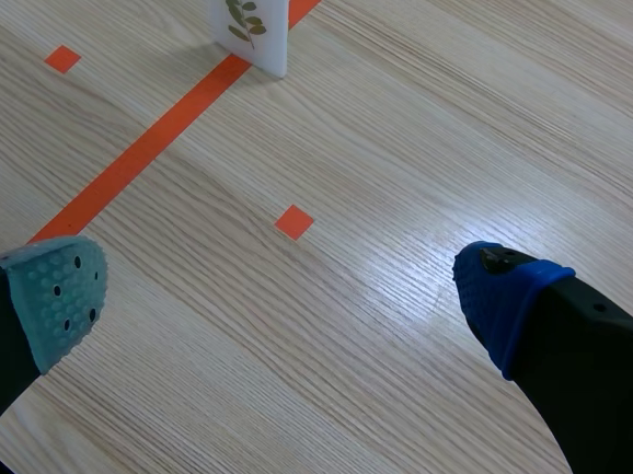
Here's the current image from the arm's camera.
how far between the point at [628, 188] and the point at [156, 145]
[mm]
361

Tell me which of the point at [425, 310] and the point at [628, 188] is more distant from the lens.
point at [628, 188]

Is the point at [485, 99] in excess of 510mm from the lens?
no

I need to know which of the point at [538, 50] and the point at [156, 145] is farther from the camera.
point at [538, 50]

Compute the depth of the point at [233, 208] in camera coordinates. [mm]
293

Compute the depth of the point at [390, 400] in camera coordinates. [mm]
258

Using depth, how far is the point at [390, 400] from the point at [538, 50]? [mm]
325

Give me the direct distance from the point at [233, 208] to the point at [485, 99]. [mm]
223

